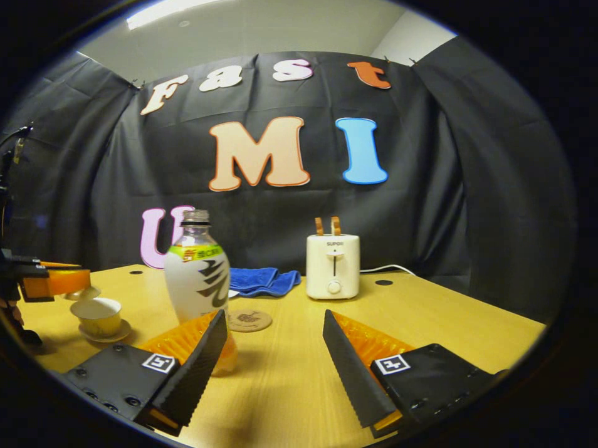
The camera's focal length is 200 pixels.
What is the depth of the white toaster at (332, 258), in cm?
44.4
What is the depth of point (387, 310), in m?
0.320
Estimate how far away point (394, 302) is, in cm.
35.6
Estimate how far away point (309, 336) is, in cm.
26.1
